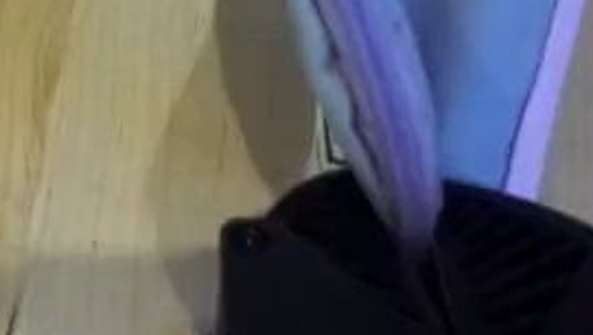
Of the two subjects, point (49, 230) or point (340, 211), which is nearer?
point (340, 211)

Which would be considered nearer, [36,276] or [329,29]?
[329,29]

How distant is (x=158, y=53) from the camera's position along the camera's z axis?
11.20 inches

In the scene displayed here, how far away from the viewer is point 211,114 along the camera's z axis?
28.0 cm

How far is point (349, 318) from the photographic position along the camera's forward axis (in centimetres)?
12.3

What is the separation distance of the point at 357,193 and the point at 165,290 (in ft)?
0.39

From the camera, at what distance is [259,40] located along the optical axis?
29.1 cm

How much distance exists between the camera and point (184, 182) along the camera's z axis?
0.894 feet

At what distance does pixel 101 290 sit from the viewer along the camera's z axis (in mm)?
259

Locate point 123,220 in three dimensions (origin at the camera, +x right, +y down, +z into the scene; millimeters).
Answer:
(-59, 18, 266)

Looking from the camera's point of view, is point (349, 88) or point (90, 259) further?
point (90, 259)

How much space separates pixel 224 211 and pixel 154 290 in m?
0.04

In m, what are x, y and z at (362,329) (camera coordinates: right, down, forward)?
(0.009, 0.024, 0.121)

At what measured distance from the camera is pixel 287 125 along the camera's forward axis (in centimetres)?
28.3

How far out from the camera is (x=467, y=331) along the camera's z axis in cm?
12.6

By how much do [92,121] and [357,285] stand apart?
169 mm

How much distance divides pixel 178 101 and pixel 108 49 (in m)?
0.03

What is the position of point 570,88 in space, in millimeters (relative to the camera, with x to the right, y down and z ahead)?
(98, -29, 300)

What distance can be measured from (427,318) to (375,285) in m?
0.01

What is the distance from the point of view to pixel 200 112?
0.28 meters
